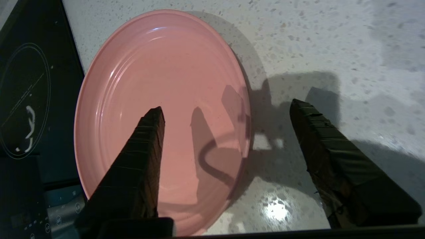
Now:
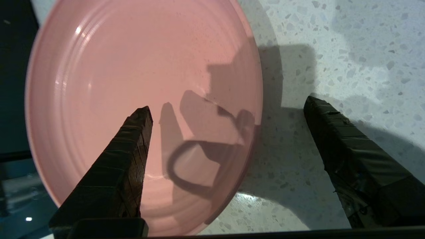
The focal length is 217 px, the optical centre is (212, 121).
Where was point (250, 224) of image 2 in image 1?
[262, 209]
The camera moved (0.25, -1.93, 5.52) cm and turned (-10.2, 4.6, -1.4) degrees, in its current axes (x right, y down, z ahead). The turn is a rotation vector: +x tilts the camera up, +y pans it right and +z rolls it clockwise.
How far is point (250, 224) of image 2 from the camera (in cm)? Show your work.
Same point in image 1: (262, 209)
Lens distortion: small
With the camera's turn undone = (262, 209) rotated by (10.2, -4.6, 1.4) degrees = (240, 167)
Parallax in y = 167 - 224 = -57 px
Pixels from centre = 167 - 121 = 46 px
Depth = (focal length * move down - pixels from centre * move ahead) / parallax = (217 * (-1.93) - 46 * 5.52) / (-57) = (-418.81 - 253.92) / (-57) = -672.73 / (-57) = 11.8 cm
